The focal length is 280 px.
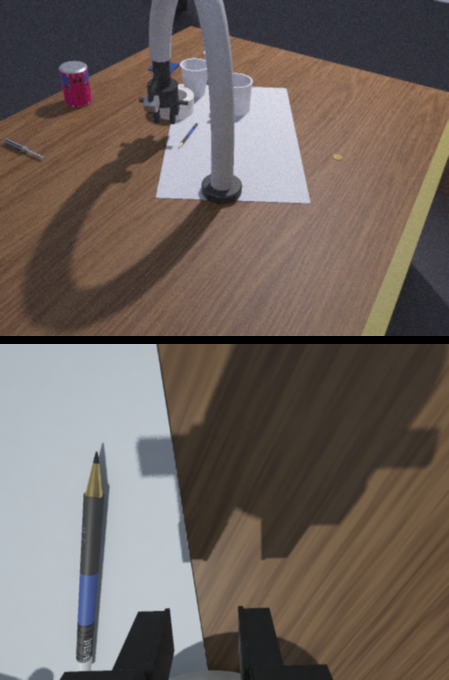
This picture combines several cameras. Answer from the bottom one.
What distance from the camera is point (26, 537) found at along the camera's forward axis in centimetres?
13.7

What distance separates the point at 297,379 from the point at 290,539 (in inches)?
2.86

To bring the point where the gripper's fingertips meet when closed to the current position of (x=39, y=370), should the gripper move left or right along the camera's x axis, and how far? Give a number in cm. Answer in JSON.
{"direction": "left", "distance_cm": 6.6}

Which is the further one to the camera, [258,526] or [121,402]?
[258,526]

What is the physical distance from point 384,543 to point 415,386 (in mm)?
72

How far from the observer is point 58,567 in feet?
0.471

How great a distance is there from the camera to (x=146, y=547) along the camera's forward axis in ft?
0.457

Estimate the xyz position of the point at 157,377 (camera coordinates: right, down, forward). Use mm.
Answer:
(-27, -54, 111)

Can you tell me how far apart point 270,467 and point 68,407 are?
8.9 cm

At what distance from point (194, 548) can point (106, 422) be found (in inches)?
2.78

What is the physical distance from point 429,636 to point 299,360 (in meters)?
0.169

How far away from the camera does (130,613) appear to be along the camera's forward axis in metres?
0.154

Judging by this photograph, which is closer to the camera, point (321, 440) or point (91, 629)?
point (321, 440)

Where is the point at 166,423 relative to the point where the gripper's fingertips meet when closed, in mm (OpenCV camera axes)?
(-17, -86, 2)

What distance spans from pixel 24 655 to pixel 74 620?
0.045 meters

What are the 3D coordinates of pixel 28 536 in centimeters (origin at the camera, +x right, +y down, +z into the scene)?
(-9.7, 1.2, 13.7)

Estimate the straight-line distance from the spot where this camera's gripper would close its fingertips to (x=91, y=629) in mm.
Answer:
75

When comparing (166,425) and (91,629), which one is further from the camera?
(91,629)

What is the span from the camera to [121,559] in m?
0.142

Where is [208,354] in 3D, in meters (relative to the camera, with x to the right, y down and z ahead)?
(-0.006, -0.062, 0.109)

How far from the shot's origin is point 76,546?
0.139 metres

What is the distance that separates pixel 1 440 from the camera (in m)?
0.120

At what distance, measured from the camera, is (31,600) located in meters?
0.151

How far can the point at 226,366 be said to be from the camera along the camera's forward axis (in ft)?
0.363
